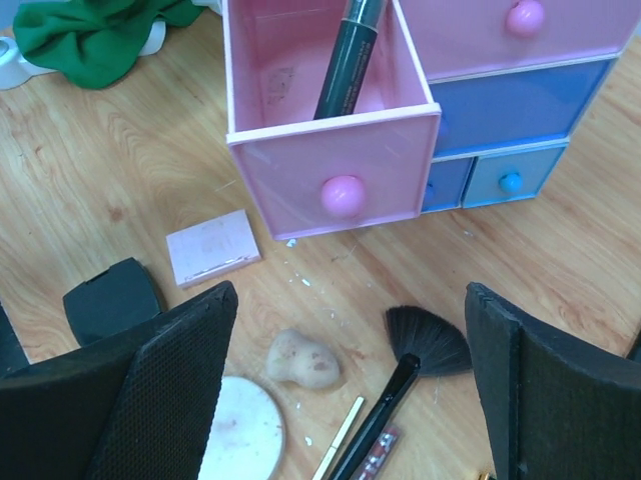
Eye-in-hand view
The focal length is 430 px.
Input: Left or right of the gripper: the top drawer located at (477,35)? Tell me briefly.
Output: Right, no doubt.
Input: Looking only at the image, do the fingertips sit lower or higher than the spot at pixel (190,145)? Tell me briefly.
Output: In the image, the fingertips appear lower than the spot at pixel (190,145).
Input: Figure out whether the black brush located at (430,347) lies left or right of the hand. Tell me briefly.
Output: Pretty sure it's right.
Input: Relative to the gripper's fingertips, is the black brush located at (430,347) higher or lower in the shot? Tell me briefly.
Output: The black brush located at (430,347) is lower in the shot.
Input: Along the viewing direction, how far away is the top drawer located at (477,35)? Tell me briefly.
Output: Around 24 centimetres.
